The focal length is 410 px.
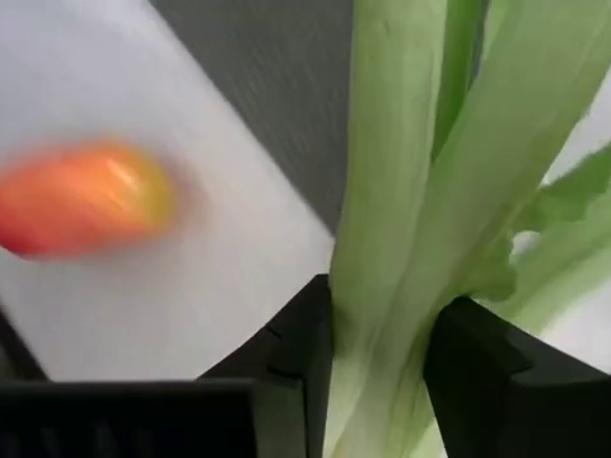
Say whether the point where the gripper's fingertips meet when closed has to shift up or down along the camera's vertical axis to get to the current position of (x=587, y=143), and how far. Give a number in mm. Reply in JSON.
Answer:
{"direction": "up", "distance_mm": 58}

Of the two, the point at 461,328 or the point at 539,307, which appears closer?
the point at 461,328

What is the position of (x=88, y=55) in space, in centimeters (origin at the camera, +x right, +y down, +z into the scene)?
(-13.4, -10.8, 26.5)

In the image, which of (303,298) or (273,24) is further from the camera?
(273,24)

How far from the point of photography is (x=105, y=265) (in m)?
0.277

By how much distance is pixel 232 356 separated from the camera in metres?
0.066

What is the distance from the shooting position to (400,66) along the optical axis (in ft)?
0.267

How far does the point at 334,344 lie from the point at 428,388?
2.3 centimetres

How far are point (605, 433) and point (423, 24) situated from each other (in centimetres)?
7.4

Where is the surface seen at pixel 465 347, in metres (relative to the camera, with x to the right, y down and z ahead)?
(0.028, 0.021, 0.069)

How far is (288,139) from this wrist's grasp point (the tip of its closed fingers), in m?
0.141

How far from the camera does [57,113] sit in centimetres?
27.7

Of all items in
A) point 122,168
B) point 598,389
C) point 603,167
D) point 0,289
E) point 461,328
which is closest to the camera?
point 598,389

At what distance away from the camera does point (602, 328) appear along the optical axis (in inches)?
7.26

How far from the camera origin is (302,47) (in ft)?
0.722

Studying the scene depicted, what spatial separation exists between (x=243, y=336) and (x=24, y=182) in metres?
0.140

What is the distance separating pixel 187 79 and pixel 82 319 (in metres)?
0.174

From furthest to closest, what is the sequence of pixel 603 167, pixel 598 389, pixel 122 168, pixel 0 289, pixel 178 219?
pixel 0 289
pixel 178 219
pixel 122 168
pixel 603 167
pixel 598 389

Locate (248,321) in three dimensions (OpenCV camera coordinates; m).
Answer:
(-0.033, 0.055, 0.247)

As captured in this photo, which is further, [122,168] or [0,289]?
[0,289]

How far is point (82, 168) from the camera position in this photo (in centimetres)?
21.4

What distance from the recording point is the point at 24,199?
0.719 feet

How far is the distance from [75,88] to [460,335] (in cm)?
28.5

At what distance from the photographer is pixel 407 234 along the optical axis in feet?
0.304

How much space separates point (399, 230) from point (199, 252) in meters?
0.182

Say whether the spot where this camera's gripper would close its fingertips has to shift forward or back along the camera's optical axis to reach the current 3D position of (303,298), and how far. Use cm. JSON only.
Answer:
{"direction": "back", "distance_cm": 2.0}

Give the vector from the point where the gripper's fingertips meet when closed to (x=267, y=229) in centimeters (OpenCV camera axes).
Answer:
(-4.1, -1.7, 13.0)
